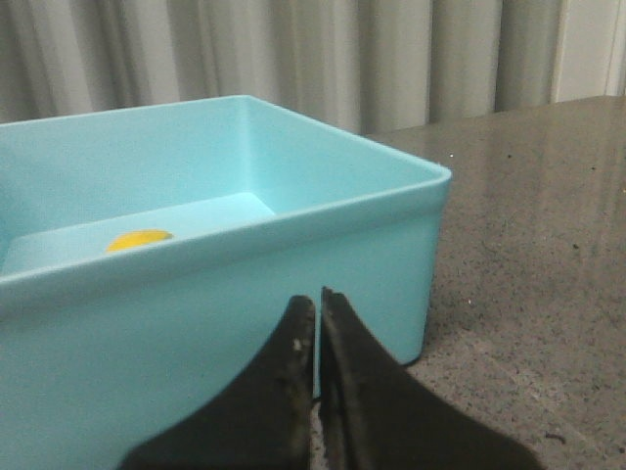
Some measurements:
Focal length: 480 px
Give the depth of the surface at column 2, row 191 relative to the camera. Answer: 39.8 centimeters
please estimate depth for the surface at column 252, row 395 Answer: 6.7 centimeters
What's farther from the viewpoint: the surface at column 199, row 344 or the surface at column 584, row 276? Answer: the surface at column 584, row 276
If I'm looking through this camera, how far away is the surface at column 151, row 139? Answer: 43.4 centimeters
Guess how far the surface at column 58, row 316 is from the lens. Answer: 15.8 centimeters
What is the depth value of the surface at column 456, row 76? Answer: 77.1 centimeters
